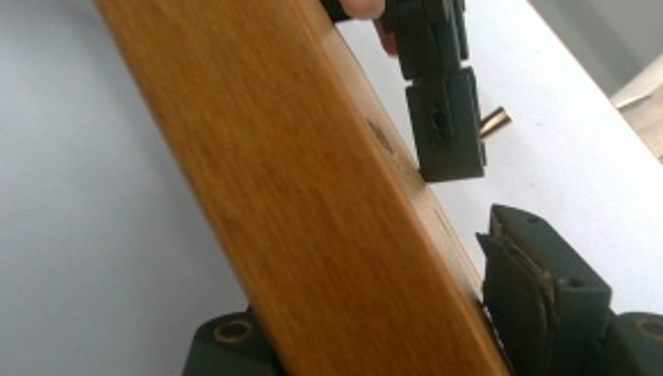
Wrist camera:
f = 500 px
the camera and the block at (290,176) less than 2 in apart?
no
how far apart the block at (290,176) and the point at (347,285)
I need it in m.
0.016 m
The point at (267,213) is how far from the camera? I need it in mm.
64 mm
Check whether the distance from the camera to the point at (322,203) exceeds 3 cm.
yes
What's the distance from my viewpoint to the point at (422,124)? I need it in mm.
182 mm
